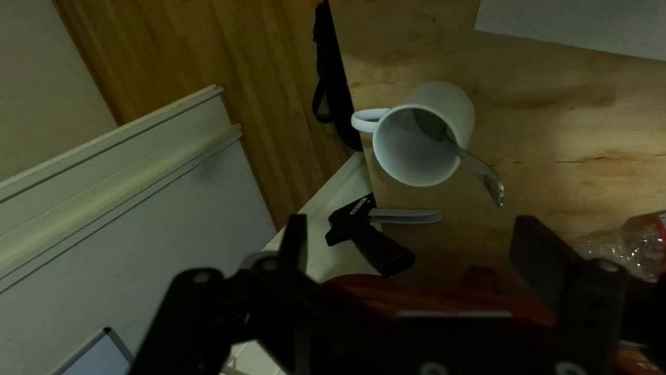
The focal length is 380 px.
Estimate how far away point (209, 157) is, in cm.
169.2
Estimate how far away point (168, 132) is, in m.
1.541
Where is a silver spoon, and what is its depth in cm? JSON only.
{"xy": [431, 125], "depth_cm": 40.1}
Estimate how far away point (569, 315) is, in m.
0.087
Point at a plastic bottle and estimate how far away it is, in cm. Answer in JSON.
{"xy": [630, 245], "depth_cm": 37.7}
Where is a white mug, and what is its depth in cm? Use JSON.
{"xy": [417, 159], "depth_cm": 38.2}
